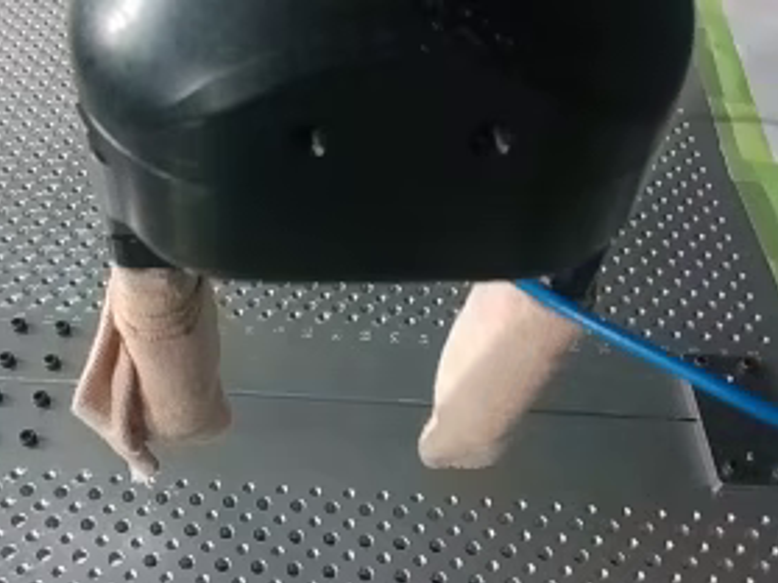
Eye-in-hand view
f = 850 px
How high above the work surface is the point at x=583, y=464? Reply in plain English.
It's 0 cm up.

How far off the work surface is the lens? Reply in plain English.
It's 44 cm up.

